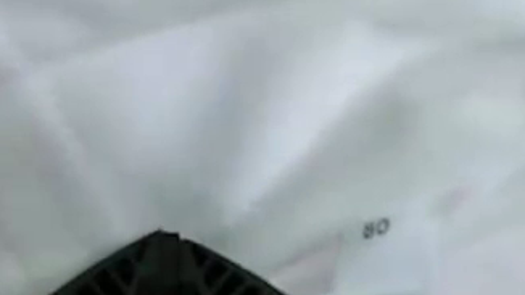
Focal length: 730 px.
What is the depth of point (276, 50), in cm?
12.6
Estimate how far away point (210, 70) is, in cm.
13.0
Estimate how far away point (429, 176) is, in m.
0.14
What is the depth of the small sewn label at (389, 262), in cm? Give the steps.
Physical span ≈ 1.9 cm
Edge pixels: (337, 269), (435, 256)
Span in pixels = √((435 − 337)² + (269 − 256)²) = 99 px
Distance from the camera = focal length × physical span / span in pixels = 730 × 1.9 / 99 = 14.0 cm
